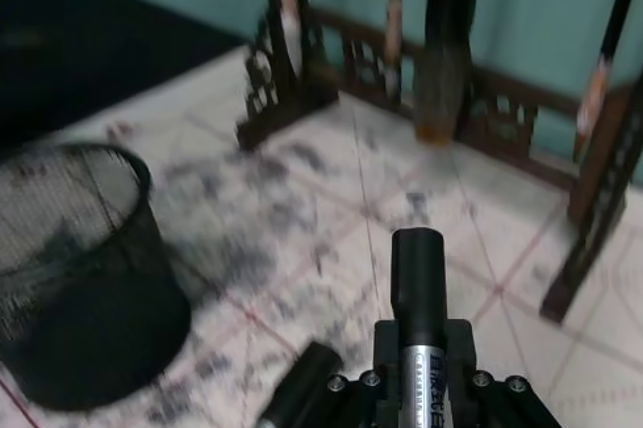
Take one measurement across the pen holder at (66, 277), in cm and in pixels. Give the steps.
Real size ~ 12.3 cm
Edge pixels: (32, 150), (111, 402)
Size in the image = sqrt((111 - 32)**2 + (402 - 150)**2) = 264 px
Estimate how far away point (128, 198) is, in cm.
25.2
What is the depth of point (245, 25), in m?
0.549
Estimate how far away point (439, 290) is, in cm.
16.8
